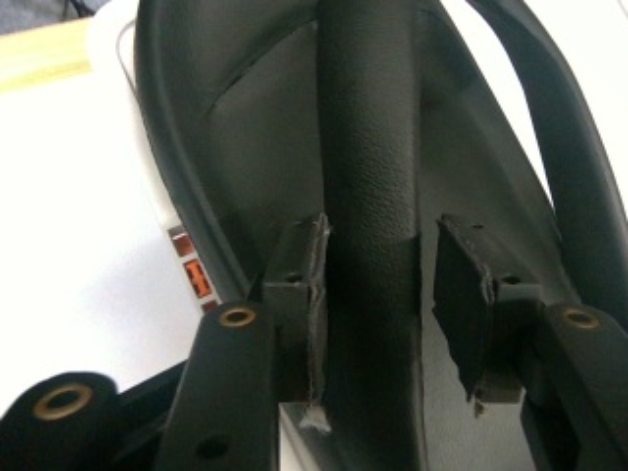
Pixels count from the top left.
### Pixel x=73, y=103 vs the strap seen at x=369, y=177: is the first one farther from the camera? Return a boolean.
true

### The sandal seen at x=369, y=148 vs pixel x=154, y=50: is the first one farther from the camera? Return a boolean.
false

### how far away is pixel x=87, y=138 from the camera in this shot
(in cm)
31.4

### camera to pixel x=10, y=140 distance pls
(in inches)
12.1

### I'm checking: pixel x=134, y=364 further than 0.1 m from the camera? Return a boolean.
true

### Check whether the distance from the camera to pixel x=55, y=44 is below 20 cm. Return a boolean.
false

